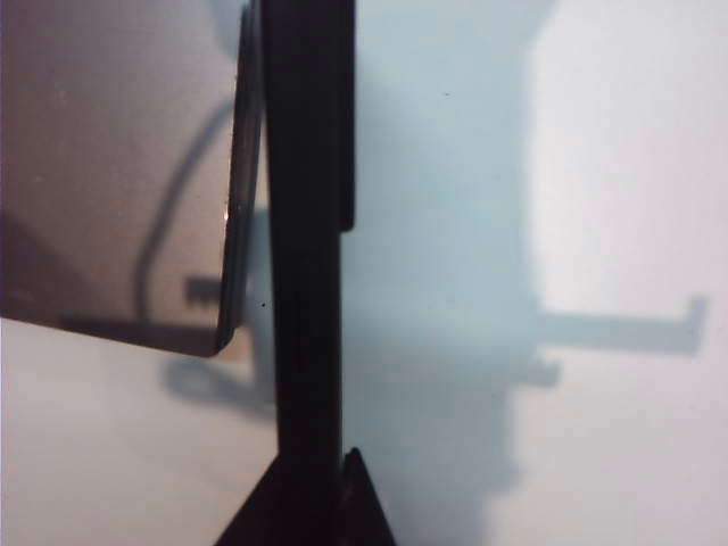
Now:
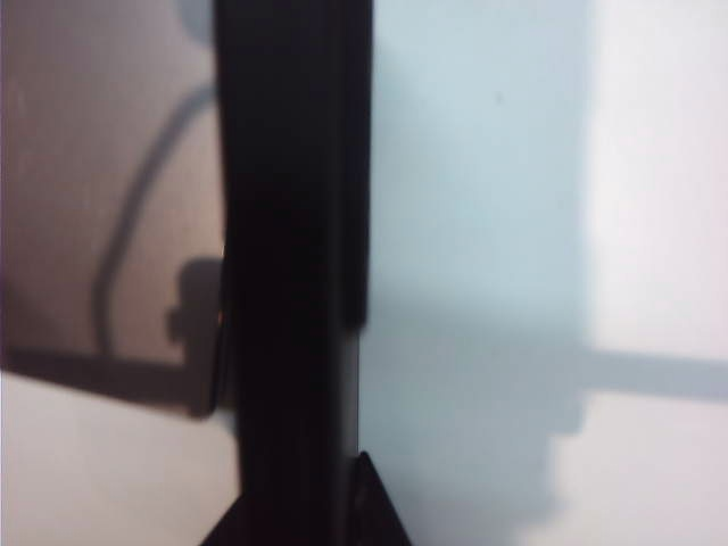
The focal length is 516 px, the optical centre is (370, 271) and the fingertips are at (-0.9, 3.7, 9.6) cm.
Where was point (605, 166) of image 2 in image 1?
[543, 153]
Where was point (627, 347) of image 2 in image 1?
[571, 310]
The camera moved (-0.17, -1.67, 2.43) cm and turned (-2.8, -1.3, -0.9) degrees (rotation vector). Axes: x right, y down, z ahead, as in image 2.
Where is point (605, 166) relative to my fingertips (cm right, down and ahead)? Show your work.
Same point in image 1: (543, 153)
Lens distortion: small
With the camera's turn undone = (543, 153) rotated by (2.8, 1.3, 0.9) degrees = (560, 128)
Disparity in x = 560 − 605 = -45 px
Pixels from centre = 560 − 370 = 190 px
Depth = (focal length × move right − pixels from centre × move ahead) / disparity = (516 × (-0.17) − 190 × 2.43) / (-45) = (-87.72 − 461.7) / (-45) = -549.42 / (-45) = 12.2 cm
Right of the camera = (x − centre x) × depth / focal length = (605 − 370) × 12.2 / 516 = 5.6 cm
Down from the camera = (y − centre y) × depth / focal length = (166 − 271) × 12.2 / 516 = -2.5 cm
From the fingertips = (right, down, depth) − fingertips = (5.6, -2.5, 12.2) − (-0.9, 3.7, 9.6) = (6.5, -6.2, 2.6) cm
Between the fingers? no
